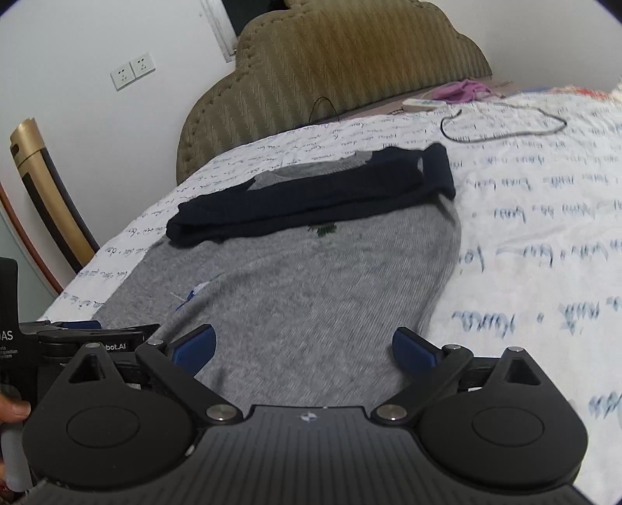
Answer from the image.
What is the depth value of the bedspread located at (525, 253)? 18.4 cm.
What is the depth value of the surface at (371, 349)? 16.6 cm.
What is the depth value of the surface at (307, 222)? 32.5 cm.
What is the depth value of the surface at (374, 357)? 16.0 cm.
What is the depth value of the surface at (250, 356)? 19.0 cm.
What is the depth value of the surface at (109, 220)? 98.7 cm.
